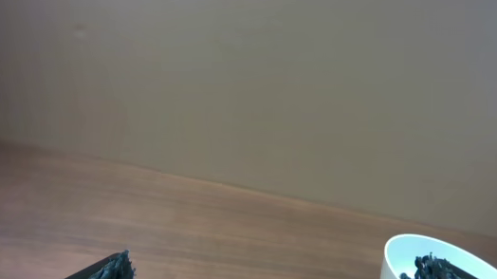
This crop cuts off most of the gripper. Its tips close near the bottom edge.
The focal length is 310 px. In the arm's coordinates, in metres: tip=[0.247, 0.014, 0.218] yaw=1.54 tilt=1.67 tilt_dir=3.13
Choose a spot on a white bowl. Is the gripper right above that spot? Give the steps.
White bowl: at (406, 246)
Spot straight below the gripper: below the picture
Gap right in the picture ≈ 0.201 m
Gap up in the picture ≈ 0.269 m
Picture right, in the arm's axes = (cos(yaw), sin(yaw)) = (cos(1.54), sin(1.54)) = (0.031, 1.000)
Picture up, in the arm's axes = (-sin(yaw), cos(yaw)) = (-1.000, 0.031)
Move = gap right * picture right + gap up * picture up = 0.201 * (0.031, 1.000) + 0.269 * (-1.000, 0.031) = (-0.263, 0.209) m
New position = tip + move = (0.247, 0.014) + (-0.263, 0.209) = (-0.016, 0.223) m
Length of the move = sqrt((-0.263)^2 + 0.209^2) = 0.336 m
Lined up (within 0.02 m)? 0.336 >= 0.02, so no
